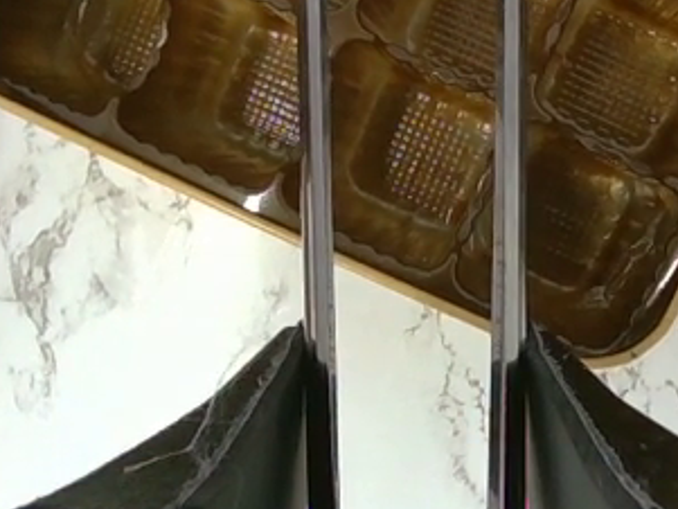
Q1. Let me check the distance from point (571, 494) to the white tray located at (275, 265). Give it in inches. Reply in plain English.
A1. There isn't a white tray in this view.

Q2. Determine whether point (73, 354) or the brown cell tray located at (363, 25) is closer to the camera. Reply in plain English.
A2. Should be the brown cell tray located at (363, 25).

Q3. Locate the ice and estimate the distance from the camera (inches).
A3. No ice in view, so I can't say.

